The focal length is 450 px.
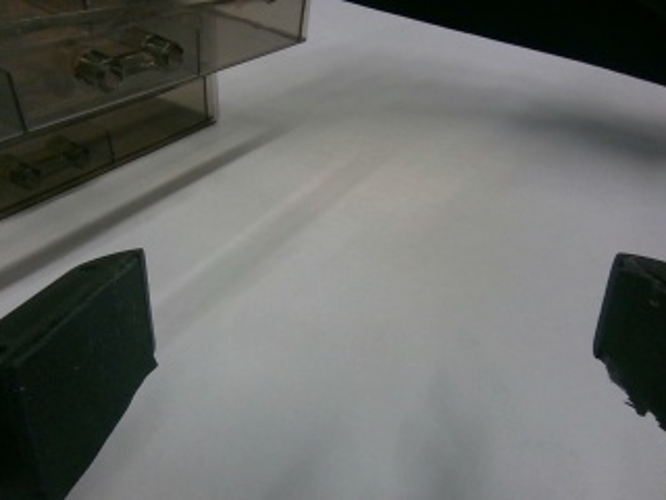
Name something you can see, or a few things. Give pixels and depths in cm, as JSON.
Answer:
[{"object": "box", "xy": [46, 94], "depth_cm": 13.6}]

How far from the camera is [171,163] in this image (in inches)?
10.23

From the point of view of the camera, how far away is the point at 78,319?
0.225ft

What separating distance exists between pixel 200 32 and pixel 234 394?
0.137 m

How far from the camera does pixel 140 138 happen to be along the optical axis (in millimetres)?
257

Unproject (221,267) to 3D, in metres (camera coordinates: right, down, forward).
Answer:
(-0.049, 0.008, 0.199)

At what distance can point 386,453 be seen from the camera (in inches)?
5.60

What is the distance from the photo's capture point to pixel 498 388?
0.166 metres

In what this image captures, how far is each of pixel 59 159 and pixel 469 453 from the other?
223 millimetres

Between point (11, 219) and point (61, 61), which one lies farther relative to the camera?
point (11, 219)

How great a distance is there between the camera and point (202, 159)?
0.268 metres

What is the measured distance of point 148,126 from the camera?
0.847ft

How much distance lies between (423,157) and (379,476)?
0.214 meters

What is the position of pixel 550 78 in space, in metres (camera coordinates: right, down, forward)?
(0.227, -0.179, 0.470)

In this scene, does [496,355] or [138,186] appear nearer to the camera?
[496,355]

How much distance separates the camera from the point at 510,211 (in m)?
0.261

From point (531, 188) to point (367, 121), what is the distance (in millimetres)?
125

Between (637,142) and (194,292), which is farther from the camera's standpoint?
(637,142)
